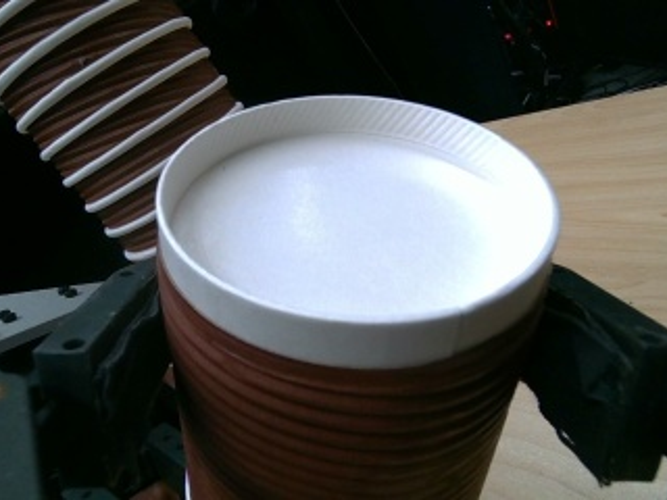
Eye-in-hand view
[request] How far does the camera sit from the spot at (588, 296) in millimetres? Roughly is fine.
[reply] 80 mm
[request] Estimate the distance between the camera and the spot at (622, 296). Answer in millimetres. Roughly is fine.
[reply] 258 mm
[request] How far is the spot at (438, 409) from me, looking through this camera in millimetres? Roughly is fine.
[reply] 66 mm
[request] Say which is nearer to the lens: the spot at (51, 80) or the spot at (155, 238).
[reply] the spot at (51, 80)
